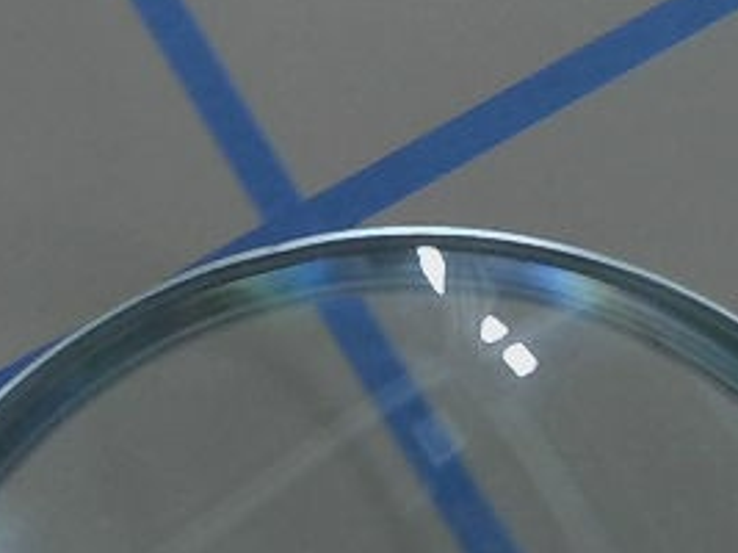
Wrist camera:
The camera is separated from the surface at (634, 239) by 28.4 cm.
The depth at the surface at (476, 347) is 24.2 cm.
In this image, the depth of the surface at (225, 172) is roughly 27.6 cm.
The distance from the camera to the surface at (67, 145) comes out to 27.3 cm.
The picture puts the surface at (731, 283) at a depth of 28.5 cm.
The depth of the surface at (695, 264) is 28.5 cm.
